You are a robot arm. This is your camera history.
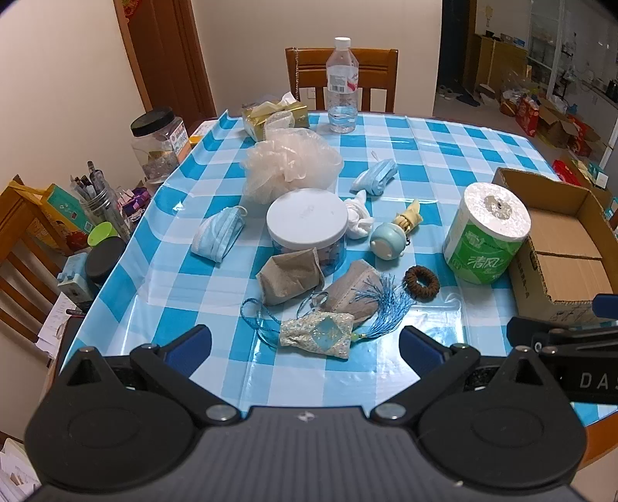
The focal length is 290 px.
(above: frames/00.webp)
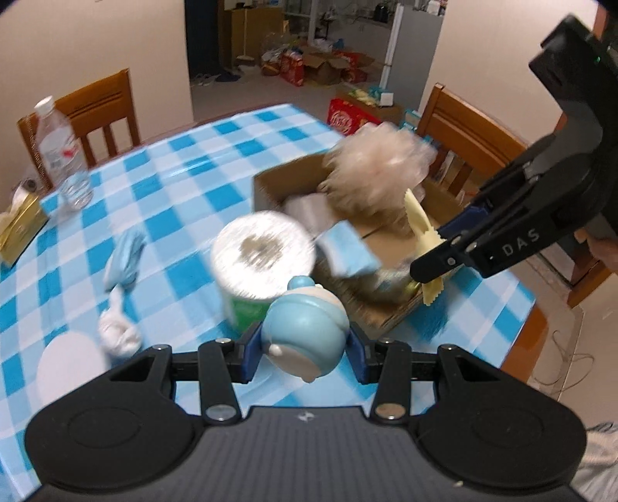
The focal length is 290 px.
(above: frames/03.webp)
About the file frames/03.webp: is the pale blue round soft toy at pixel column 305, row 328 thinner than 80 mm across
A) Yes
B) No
A
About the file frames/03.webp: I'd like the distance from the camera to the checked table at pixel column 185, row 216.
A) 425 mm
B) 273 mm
A
